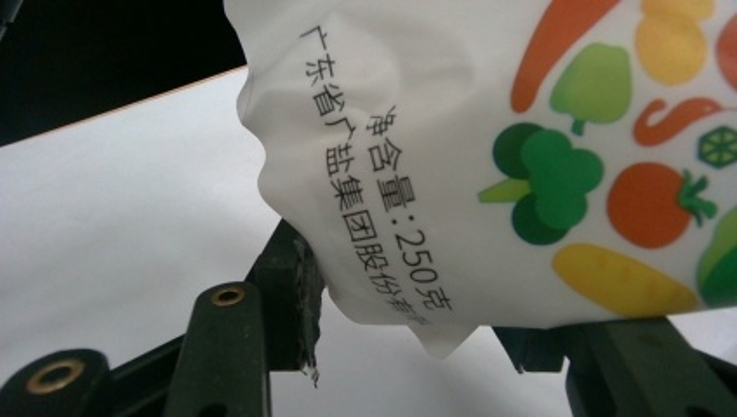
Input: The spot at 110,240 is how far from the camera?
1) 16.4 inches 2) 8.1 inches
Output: 2
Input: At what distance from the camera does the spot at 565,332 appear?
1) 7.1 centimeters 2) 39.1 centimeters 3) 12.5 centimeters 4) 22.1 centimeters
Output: 1
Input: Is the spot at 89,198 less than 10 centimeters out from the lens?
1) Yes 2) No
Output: 2
